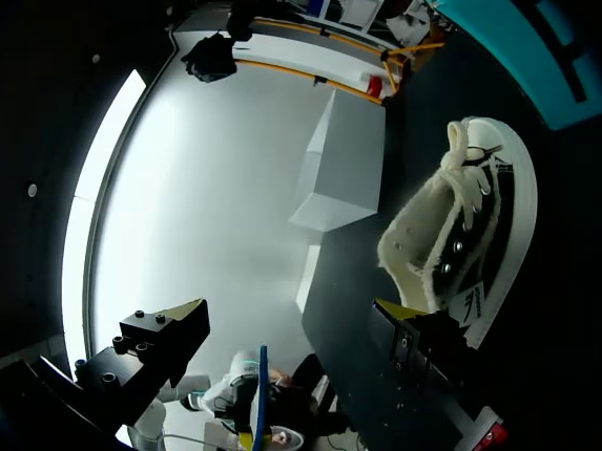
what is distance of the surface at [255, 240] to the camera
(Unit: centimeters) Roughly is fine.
About 164cm.
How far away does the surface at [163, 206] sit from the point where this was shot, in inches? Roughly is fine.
60in, roughly.
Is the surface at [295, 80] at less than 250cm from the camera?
Yep
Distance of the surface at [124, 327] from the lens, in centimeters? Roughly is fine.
6cm from the camera.
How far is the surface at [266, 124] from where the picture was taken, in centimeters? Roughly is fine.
I'd say 172cm.
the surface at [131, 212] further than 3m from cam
Nope
